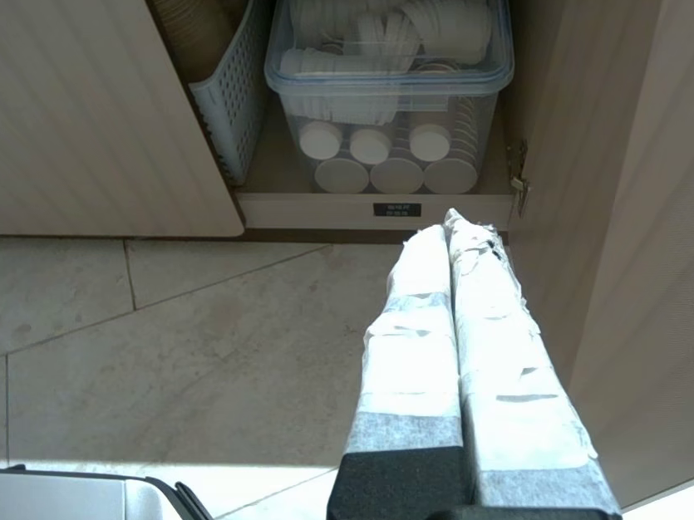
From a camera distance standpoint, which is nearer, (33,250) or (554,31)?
(554,31)

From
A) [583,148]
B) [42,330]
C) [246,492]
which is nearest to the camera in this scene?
[583,148]

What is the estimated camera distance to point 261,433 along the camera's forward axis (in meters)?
0.75

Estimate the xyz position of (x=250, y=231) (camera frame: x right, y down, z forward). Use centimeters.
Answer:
(-15.9, -4.8, 92.2)

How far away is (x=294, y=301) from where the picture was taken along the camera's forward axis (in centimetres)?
85.9

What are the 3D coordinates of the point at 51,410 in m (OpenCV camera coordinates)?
(-0.418, 0.215, 0.803)

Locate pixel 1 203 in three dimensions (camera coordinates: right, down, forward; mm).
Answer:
(-509, -84, 850)

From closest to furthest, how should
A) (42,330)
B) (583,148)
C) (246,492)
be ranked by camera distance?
1. (583,148)
2. (246,492)
3. (42,330)

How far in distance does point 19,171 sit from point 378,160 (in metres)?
0.49

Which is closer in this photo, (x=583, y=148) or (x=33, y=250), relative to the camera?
(x=583, y=148)

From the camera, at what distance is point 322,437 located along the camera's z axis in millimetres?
735

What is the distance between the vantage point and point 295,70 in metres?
0.68

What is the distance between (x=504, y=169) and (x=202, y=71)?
0.46 metres

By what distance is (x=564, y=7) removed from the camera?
515 mm

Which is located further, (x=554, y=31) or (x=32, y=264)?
(x=32, y=264)

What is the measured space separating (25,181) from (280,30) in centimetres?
41.8

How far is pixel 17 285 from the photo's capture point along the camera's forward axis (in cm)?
93.0

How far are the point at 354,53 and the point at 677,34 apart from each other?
1.580ft

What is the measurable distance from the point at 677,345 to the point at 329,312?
56.6cm

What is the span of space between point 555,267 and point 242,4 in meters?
0.60

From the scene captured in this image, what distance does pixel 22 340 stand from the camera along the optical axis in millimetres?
872

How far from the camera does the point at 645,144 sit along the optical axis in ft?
1.20

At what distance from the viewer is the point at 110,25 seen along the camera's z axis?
1.862ft
